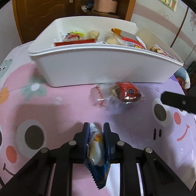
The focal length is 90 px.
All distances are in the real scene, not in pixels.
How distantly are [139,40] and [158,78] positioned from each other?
0.346ft

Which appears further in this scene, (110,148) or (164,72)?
(164,72)

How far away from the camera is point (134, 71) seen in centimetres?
15.4

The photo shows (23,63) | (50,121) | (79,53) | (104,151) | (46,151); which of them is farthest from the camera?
(23,63)

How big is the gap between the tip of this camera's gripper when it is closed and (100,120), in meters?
0.018

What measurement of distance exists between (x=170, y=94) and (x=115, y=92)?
8.4 cm

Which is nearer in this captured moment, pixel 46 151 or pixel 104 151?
pixel 46 151

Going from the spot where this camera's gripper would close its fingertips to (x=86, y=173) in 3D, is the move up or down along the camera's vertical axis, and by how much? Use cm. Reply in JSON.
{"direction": "down", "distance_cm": 6.6}

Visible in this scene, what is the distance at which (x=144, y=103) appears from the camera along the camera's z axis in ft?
0.555

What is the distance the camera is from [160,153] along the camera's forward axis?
0.393ft

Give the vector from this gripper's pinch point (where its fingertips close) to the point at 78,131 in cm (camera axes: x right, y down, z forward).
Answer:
(-2.3, 1.0, 0.2)

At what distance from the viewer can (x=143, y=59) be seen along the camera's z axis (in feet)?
0.416

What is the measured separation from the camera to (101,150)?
81mm

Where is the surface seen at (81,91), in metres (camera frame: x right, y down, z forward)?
(-0.030, -0.011, 0.166)

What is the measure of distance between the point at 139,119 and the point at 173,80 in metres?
0.220

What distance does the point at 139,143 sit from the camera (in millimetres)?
129

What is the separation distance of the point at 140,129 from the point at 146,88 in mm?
99

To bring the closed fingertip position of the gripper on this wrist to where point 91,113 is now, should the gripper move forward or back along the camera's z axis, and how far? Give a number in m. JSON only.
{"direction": "forward", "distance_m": 0.019}

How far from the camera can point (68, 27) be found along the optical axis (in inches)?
9.24

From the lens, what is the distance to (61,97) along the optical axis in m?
0.156

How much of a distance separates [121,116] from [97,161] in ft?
0.302

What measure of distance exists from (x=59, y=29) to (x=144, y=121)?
1.141 ft

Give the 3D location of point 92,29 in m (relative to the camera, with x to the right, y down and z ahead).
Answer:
(-0.018, -0.242, 0.262)

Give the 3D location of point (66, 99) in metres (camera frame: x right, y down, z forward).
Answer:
(-0.054, 0.003, 0.155)

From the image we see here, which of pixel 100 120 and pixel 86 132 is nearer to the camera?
pixel 86 132

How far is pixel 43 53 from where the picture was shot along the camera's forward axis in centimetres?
8.9

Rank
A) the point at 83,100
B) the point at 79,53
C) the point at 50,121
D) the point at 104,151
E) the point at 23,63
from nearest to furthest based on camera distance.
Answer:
the point at 104,151 → the point at 79,53 → the point at 50,121 → the point at 83,100 → the point at 23,63
